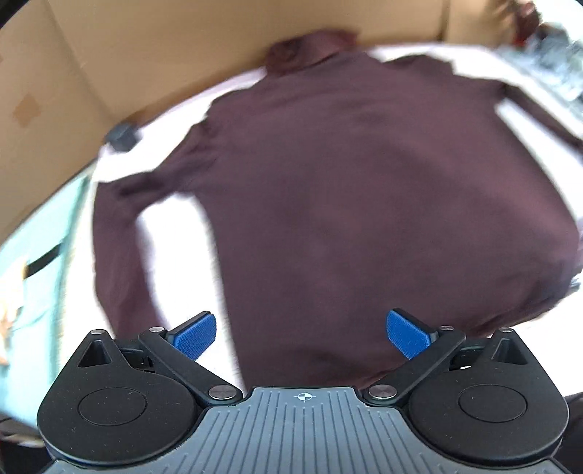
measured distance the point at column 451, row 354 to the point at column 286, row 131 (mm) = 263
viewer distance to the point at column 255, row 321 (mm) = 180
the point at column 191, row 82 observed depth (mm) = 395
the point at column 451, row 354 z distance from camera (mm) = 77
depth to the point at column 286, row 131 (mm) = 272
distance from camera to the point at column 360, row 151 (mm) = 236
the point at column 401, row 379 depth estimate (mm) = 68
